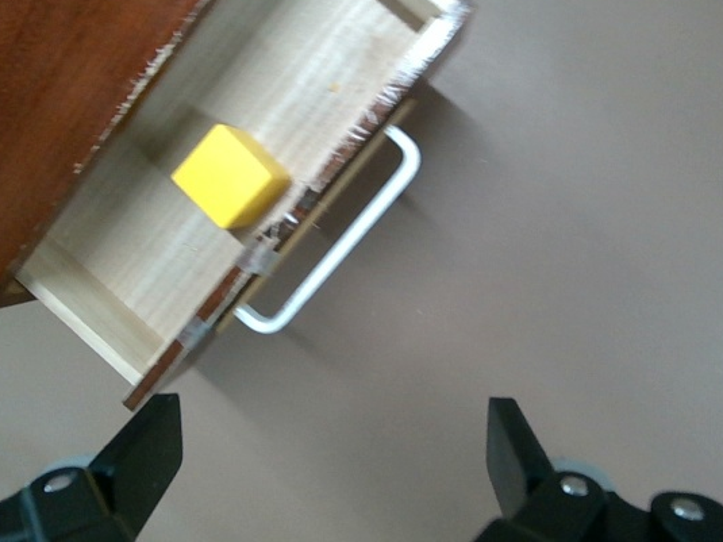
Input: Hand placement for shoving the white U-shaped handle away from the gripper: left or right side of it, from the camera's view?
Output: right
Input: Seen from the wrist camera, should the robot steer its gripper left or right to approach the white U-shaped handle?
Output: left
